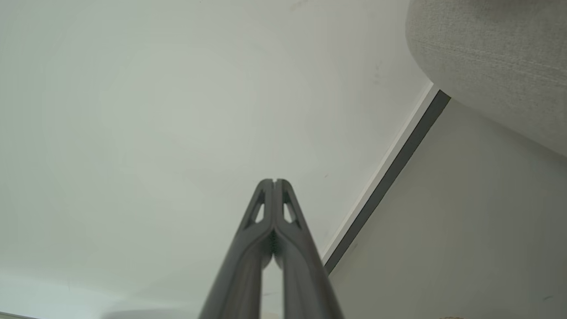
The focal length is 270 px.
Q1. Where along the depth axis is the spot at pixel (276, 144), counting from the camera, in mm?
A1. Estimated at 688 millimeters.

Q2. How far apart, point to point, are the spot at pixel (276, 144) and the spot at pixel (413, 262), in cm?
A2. Just about 43.8 centimeters.

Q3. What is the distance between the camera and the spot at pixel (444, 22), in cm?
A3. 27.6 centimeters.

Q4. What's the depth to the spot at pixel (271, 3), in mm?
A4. 536 millimeters, roughly.

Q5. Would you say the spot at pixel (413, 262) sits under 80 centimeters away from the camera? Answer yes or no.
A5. Yes

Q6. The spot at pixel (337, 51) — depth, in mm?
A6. That's 595 millimeters.

